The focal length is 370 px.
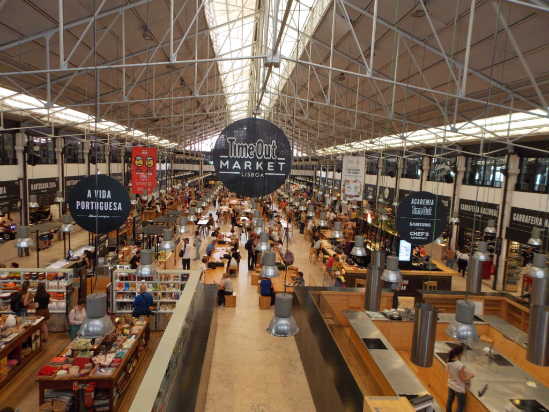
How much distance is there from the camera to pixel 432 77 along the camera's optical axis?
1048cm

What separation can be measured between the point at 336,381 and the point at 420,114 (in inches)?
519

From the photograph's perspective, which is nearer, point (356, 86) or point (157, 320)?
point (157, 320)

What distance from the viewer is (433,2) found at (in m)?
7.21

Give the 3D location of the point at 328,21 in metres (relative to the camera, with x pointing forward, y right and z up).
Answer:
(9.88, 1.43, 4.88)

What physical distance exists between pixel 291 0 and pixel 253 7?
28.3ft

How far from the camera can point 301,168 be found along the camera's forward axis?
5431 cm

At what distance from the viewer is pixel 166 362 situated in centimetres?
450

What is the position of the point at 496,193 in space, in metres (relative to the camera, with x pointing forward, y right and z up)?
(15.07, 8.96, 0.49)

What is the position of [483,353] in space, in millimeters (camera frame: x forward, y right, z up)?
(6977, 3918, -2754)

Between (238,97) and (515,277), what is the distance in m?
22.3

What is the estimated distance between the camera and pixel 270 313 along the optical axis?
10219 mm

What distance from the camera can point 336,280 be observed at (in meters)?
11.8

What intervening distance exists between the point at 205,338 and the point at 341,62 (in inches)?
374

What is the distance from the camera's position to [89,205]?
17.1 feet

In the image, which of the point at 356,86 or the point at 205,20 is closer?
the point at 205,20

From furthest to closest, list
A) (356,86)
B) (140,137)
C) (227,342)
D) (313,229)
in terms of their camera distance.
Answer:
(140,137) > (313,229) > (356,86) > (227,342)

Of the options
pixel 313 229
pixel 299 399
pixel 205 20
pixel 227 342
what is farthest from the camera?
pixel 313 229

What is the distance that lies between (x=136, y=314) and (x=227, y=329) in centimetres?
217

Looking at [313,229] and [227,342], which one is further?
[313,229]

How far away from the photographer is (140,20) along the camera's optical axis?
908 cm

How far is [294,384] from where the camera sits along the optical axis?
689cm

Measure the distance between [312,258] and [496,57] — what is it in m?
10.9
